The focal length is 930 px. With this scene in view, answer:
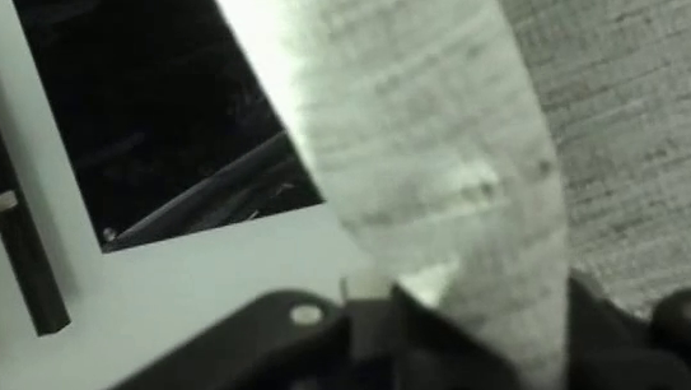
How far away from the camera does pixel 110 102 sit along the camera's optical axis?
172.3 centimetres

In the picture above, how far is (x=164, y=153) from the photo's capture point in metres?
1.713

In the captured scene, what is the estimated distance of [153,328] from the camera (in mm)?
1810

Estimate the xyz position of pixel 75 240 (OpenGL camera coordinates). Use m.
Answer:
(-0.532, -0.090, -1.811)

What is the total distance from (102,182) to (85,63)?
23.3 cm

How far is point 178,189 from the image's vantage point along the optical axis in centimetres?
172.3

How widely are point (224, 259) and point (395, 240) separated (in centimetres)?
163.5

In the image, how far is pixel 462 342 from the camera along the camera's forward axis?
0.115 meters

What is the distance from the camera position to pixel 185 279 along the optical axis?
1769 mm

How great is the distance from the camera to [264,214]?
168.6cm

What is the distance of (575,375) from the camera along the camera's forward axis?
109 millimetres

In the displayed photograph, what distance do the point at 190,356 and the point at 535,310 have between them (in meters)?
0.045

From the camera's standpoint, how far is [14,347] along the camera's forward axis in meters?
1.899

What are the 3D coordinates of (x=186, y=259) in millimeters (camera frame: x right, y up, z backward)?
(-302, -121, -1757)

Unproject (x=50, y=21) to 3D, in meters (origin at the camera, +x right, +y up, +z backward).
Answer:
(-0.563, 0.330, -1.719)

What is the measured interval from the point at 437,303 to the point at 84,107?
1706 mm
